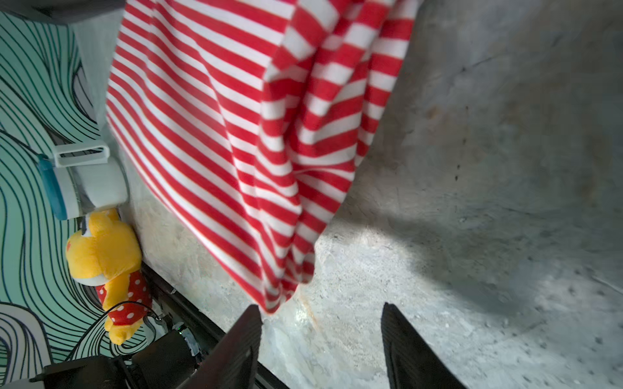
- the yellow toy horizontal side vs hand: left
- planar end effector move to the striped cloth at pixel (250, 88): left by 1.0 inches, then up by 3.3 inches
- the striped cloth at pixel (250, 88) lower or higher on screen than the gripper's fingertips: higher
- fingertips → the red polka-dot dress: 17.0 inches
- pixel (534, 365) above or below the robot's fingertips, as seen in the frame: below
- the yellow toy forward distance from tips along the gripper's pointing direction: 8.0 inches
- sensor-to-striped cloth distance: 3.2 inches
